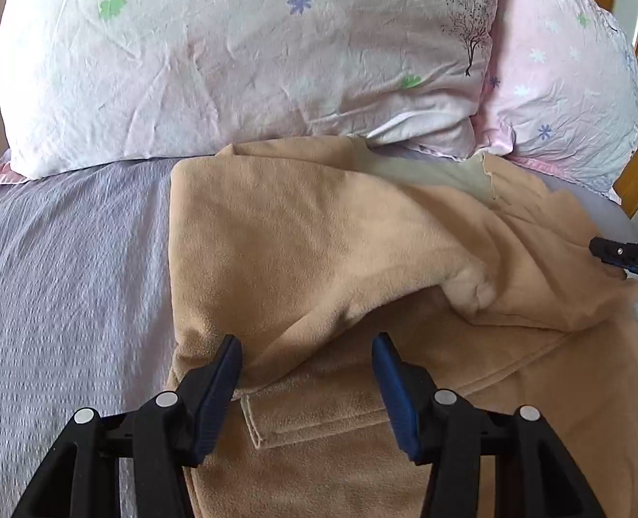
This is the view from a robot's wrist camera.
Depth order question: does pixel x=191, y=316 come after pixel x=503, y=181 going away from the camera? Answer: No
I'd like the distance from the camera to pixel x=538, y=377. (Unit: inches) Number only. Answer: 5.1
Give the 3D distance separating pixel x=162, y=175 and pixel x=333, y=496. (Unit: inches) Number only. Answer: 9.1
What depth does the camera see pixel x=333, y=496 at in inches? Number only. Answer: 3.8
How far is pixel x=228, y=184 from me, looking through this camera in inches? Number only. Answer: 6.6
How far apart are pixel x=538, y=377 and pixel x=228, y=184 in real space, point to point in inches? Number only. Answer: 8.7
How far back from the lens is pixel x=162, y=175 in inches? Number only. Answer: 7.8
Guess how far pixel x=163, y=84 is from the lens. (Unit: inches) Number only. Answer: 5.8
